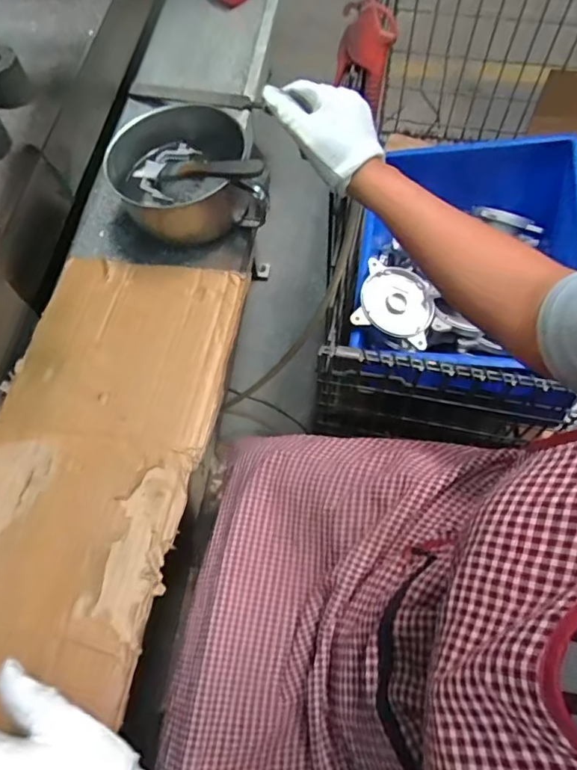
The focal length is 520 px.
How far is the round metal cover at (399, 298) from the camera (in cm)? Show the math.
Edge pixels: (360, 290), (435, 315)
Real size ~ 15.1 cm
Apparent size = sqrt((435 - 360)**2 + (315 - 290)**2) = 79 px
Distance = focal length * real size / apparent size = 520 * 15.1 / 79 = 99.4 cm
